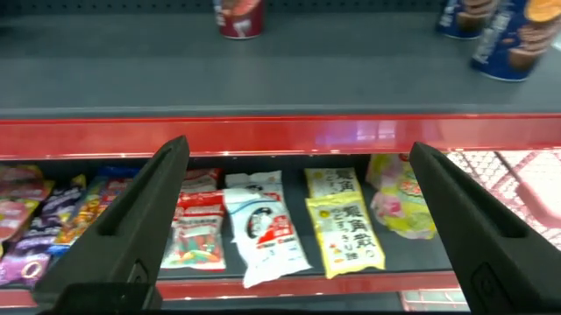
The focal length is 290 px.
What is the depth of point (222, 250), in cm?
60.3
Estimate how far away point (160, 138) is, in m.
0.28
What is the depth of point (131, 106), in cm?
28.5
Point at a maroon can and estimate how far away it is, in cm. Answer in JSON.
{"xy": [238, 12], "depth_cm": 38.7}
